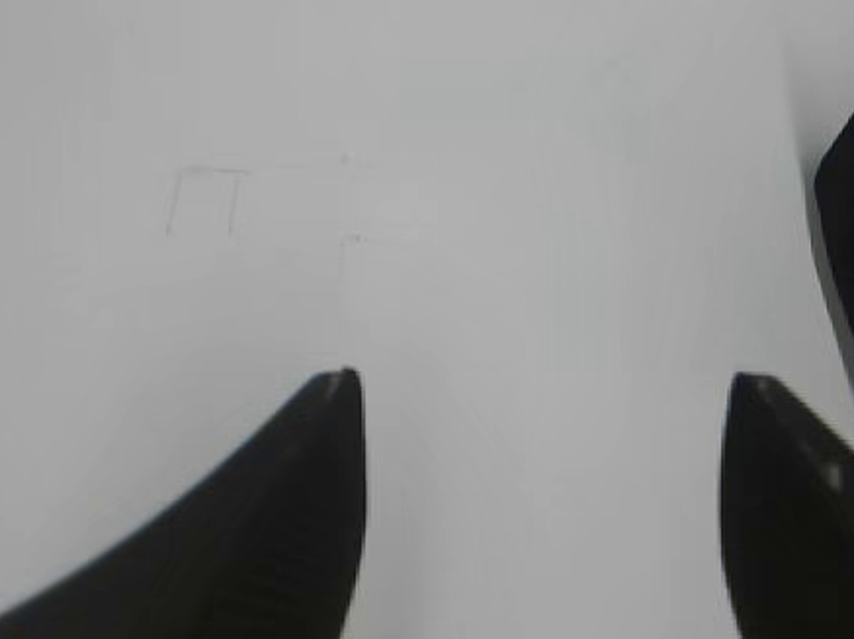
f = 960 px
### For alignment with the faint pencilled square at pixel x=208, y=204, what lateral step should the arm take in m?
Left 0.116 meters.

### How far in front of the end effector tip, along its axis, is the faint pencilled square at pixel x=208, y=204 in m?
0.210 meters.

